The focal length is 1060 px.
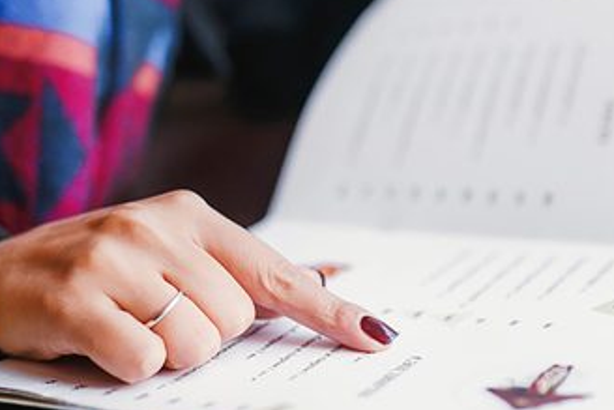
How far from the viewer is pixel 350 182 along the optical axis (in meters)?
0.59

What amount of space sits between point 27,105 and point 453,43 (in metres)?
0.28

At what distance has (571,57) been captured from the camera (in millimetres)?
555

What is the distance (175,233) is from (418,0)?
335mm

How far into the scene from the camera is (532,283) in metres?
0.43

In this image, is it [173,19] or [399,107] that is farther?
[173,19]

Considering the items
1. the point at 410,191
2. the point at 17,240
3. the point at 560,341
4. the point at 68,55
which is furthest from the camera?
the point at 68,55

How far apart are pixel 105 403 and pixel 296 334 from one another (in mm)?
80

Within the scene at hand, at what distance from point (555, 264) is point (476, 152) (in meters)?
0.12

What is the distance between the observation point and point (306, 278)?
0.40 meters

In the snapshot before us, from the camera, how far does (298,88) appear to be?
3.04ft

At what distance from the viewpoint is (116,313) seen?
0.38m

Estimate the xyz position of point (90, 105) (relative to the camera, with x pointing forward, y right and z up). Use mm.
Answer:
(732, -143, 67)

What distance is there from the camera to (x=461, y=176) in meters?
0.55

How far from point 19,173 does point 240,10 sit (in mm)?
330

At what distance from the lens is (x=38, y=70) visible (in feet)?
2.31

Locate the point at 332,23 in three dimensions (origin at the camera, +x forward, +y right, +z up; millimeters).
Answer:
(955, 23, 163)

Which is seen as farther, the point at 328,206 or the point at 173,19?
the point at 173,19

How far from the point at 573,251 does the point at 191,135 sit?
52 centimetres

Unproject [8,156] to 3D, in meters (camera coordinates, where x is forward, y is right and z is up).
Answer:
(0.70, -0.19, 0.03)

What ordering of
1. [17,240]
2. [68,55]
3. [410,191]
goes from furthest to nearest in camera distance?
[68,55], [410,191], [17,240]

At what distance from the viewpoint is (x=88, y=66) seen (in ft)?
2.39
